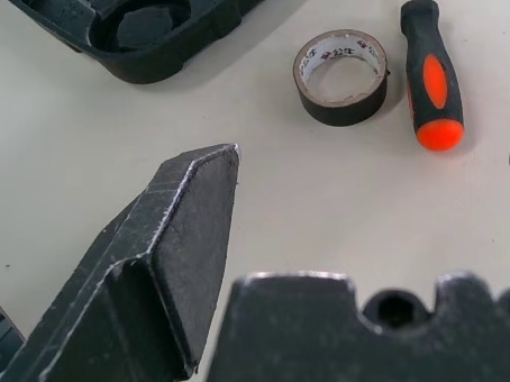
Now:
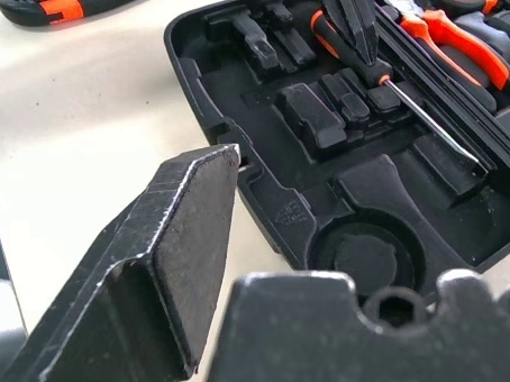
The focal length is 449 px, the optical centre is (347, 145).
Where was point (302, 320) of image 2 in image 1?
on the gripper
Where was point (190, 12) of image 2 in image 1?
out of view
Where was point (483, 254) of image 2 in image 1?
out of view
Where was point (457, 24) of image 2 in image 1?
out of view
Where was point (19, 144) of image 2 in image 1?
out of view
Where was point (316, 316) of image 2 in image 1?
on the gripper
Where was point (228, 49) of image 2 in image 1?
out of view
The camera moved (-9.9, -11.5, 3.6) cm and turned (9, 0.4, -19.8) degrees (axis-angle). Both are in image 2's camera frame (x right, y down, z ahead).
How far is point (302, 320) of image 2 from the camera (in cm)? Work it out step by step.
Match in image 1: it moves with the camera, so can't triangulate
Depth by eye ≈ 4.6 cm
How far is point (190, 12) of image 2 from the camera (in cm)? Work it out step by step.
Match in image 1: out of view, so can't triangulate
Depth by eye ≈ 29.4 cm
